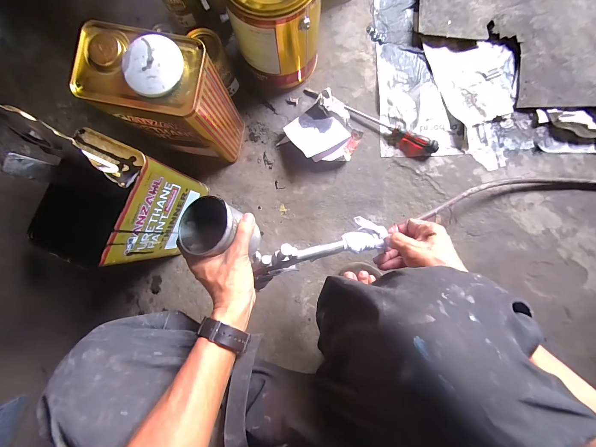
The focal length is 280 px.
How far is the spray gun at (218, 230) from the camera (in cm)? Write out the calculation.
Edge pixels: (180, 220), (381, 249)
Real size: about 30.5 cm
Apparent size = sqrt((381 - 180)^2 + (249 - 220)^2) = 203 px
Distance from the camera = focal length * real size / apparent size = 280 * 30.5 / 203 = 42.1 cm
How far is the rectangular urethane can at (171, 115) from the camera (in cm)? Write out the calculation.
Edge pixels: (68, 84), (243, 124)
Real size: about 30.4 cm
Apparent size = sqrt((243 - 68)^2 + (124 - 84)^2) = 180 px
Distance from the camera = focal length * real size / apparent size = 280 * 30.4 / 180 = 47.3 cm
